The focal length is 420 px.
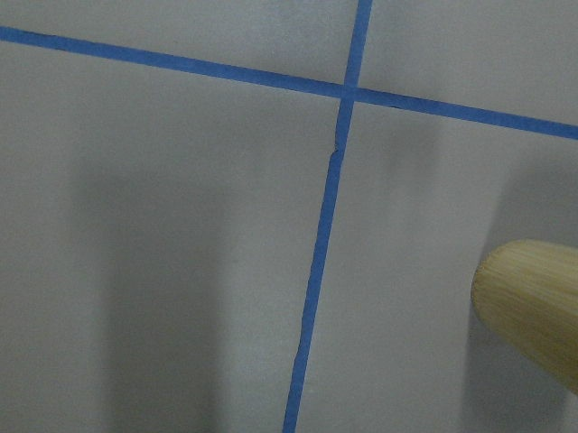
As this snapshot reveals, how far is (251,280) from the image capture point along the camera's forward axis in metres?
0.322

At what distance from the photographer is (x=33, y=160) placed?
309mm

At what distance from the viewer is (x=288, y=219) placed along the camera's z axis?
1.044 feet

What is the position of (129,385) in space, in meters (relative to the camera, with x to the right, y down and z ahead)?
(-0.126, 0.134, 0.327)

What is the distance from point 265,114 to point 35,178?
178 millimetres

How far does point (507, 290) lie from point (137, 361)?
10.83 inches

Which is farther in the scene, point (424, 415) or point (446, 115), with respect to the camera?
point (424, 415)

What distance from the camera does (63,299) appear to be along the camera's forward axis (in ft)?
1.049

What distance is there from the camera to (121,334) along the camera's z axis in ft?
1.061

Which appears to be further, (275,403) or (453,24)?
(275,403)

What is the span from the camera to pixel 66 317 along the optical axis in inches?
12.64

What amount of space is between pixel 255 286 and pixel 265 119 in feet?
0.418

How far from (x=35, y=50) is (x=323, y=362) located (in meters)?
0.318

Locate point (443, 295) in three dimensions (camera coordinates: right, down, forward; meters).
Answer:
(0.120, 0.063, 0.327)

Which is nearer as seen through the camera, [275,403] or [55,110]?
[55,110]

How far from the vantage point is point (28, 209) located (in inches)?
12.30

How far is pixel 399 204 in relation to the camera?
1.046 feet

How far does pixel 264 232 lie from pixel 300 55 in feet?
0.439

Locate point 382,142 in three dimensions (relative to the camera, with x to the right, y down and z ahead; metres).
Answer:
(0.069, -0.055, 0.314)

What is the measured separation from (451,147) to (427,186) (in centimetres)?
3.4

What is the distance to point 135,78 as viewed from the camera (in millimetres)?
305
